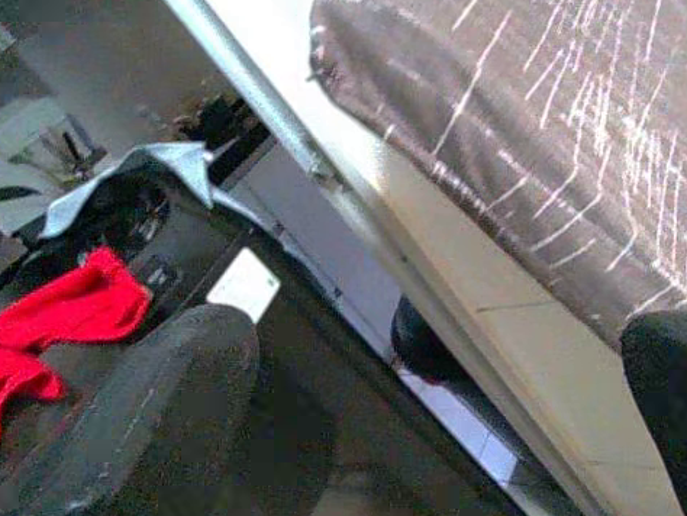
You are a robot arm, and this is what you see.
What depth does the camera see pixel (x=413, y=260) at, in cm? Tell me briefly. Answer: Close to 55.7 cm.
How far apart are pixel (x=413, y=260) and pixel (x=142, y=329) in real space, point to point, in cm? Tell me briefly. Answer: Somewhere around 25.0 cm.
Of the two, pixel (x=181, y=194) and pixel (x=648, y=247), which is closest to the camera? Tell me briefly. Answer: Pretty sure it's pixel (x=648, y=247).
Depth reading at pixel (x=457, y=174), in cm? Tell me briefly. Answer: 29.2 cm or so.
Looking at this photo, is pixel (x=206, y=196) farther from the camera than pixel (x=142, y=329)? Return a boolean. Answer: true
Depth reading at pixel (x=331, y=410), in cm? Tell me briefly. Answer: 52.8 cm.
